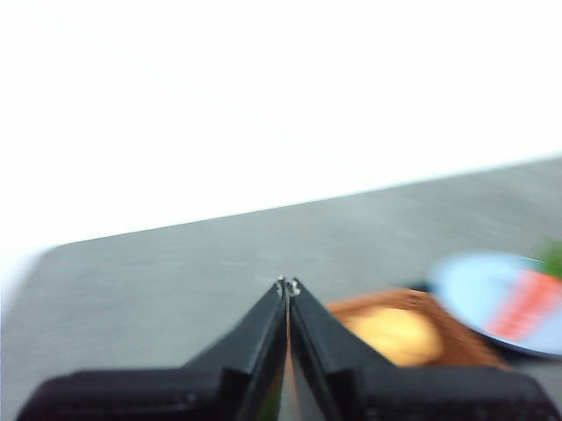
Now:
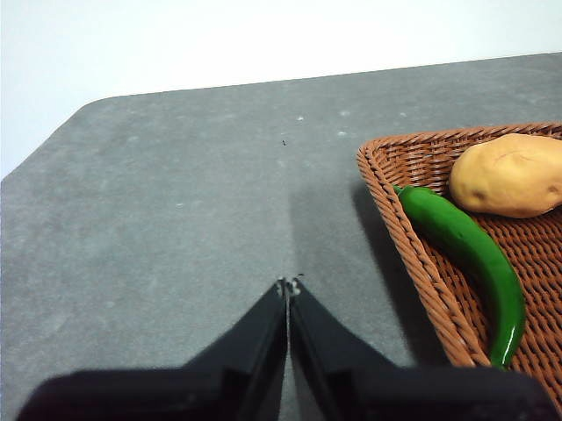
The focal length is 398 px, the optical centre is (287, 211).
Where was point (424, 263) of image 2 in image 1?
out of view
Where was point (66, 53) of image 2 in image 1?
[2, 215]
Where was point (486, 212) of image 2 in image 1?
hidden
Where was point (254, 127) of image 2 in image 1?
[184, 277]
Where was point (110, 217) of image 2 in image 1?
hidden
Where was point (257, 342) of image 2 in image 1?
on the gripper
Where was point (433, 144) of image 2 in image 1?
hidden
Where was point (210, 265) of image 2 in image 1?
out of view
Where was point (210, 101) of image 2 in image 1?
[142, 246]
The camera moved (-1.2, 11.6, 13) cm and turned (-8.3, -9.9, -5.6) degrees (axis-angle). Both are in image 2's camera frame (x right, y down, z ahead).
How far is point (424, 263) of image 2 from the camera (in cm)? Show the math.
Match in image 1: out of view, so can't triangulate
Depth ≈ 21.2 cm
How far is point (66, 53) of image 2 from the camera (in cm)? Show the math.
Match in image 1: (2, 215)
Lens distortion: small
With the camera's turn undone = (2, 215) rotated by (8.3, 9.9, 5.6) degrees = (96, 137)
Disparity in y = 137 - 53 = 84 px
Pixels from centre = 137 - 211 = -74 px
Depth = (focal length · move down - pixels from centre · move ahead) / disparity = (398 · 11.6 - (-74) · 13) / 84 = (4616.8 - (-962)) / 84 = 5578.8 / 84 = 66.4 cm
